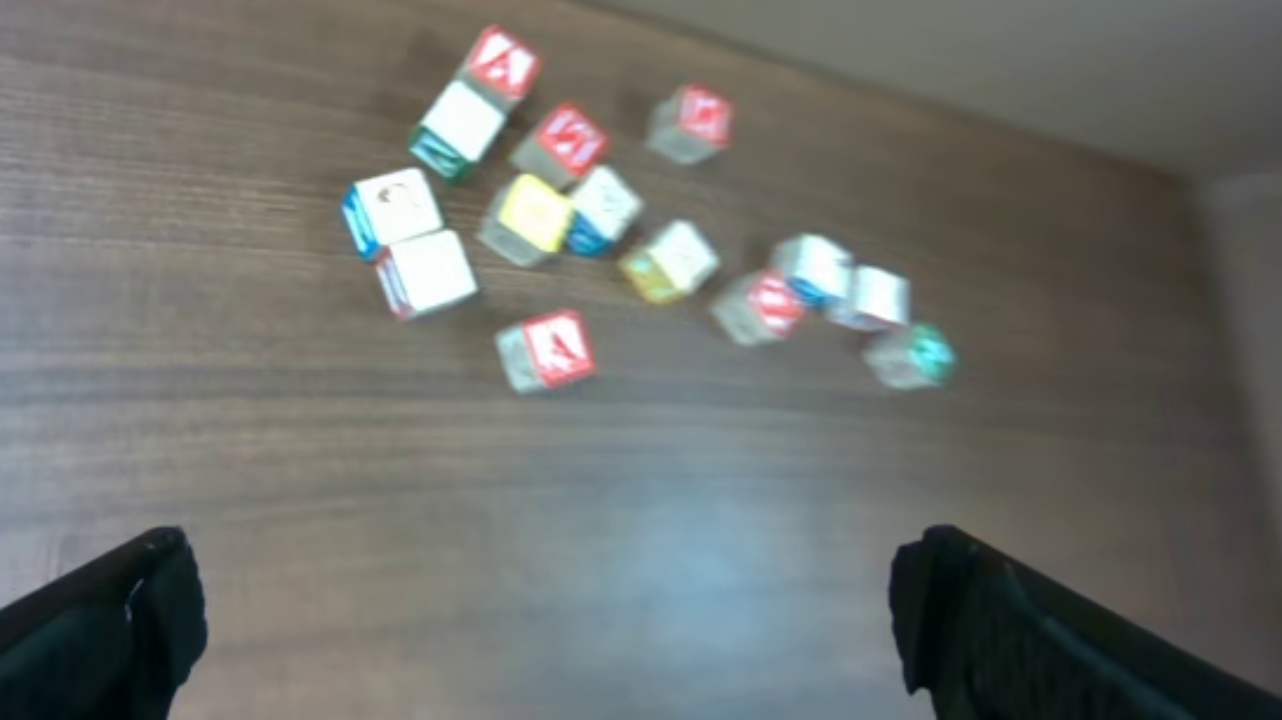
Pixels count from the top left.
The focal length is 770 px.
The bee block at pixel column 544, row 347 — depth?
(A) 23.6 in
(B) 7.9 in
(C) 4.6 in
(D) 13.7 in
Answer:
(D)
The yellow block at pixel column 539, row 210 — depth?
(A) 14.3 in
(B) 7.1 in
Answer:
(A)
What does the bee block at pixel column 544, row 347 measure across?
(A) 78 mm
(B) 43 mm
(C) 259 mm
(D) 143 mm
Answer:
(B)
